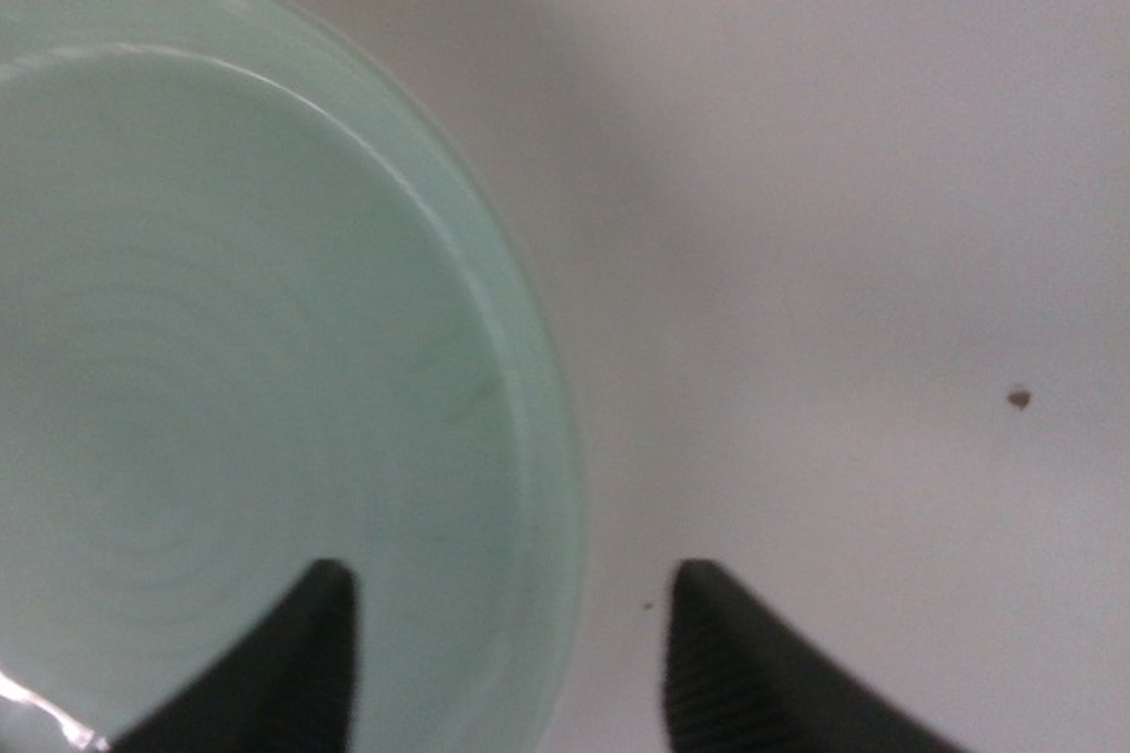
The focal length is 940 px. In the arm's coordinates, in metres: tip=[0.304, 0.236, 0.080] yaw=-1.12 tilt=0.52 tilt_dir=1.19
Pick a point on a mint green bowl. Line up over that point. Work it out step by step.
Mint green bowl: at (174, 369)
Going straight down, the gripper lands at: (622, 547)
Offset right in the image ≈ -0.090 m
Offset up in the image ≈ 0.035 m
Image right, in the arm's axes = (cos(yaw), sin(yaw)) = (cos(-1.12), sin(-1.12)) = (0.436, -0.900)
Image up, in the arm's axes = (-sin(yaw), cos(yaw)) = (0.900, 0.436)
Move = offset right × image right + offset up × image up = -0.090 × (0.436, -0.900) + 0.035 × (0.900, 0.436) = (-0.008, 0.096) m
New position = tip + move = (0.304, 0.236) + (-0.008, 0.096) = (0.296, 0.332) m
Distance to move = √((-0.008)² + 0.096²) = 0.096 m
Lined up already (within 0.02 m)? 0.096 ≥ 0.02, so no
